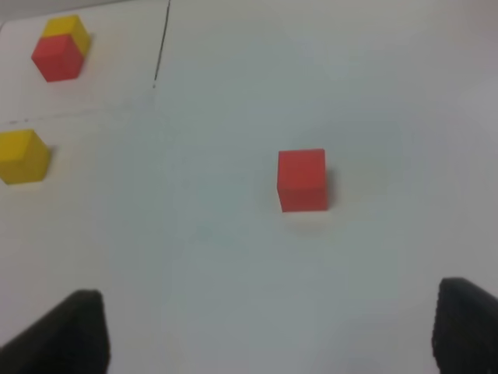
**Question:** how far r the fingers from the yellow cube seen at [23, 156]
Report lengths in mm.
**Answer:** 422 mm.

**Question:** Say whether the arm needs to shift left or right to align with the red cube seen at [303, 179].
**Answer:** Right.

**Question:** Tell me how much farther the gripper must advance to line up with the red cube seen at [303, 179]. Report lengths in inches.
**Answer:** 10.5 in.

